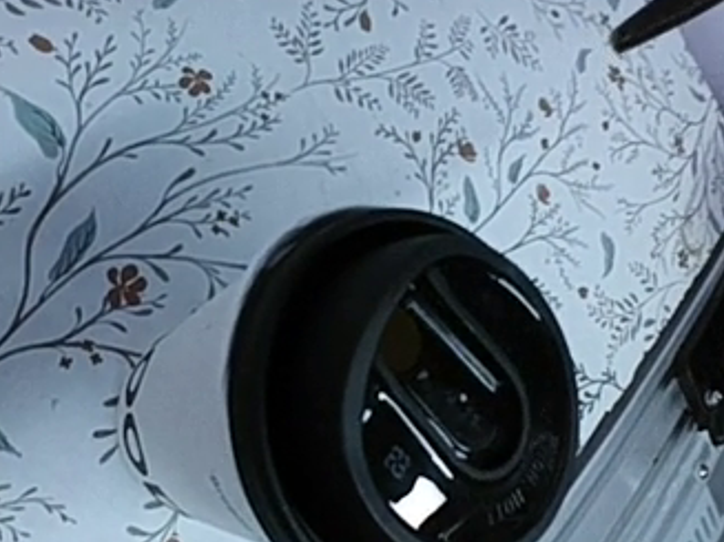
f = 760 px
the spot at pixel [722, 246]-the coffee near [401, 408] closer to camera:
coffee near [401, 408]
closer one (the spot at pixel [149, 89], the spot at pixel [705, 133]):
spot at pixel [149, 89]
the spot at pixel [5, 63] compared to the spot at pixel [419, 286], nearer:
spot at pixel [419, 286]
